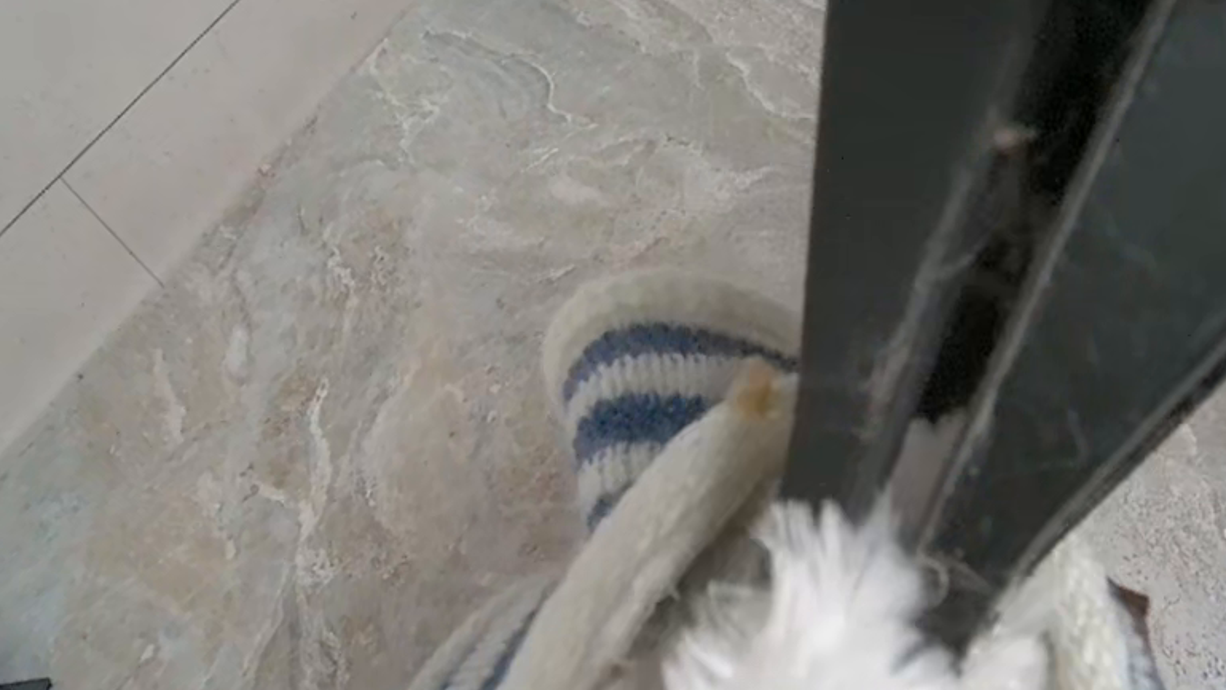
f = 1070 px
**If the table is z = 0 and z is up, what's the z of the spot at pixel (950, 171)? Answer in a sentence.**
The spot at pixel (950, 171) is 33.2 centimeters above the table.

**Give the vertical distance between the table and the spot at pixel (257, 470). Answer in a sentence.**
The spot at pixel (257, 470) is 0.0 centimeters above the table.

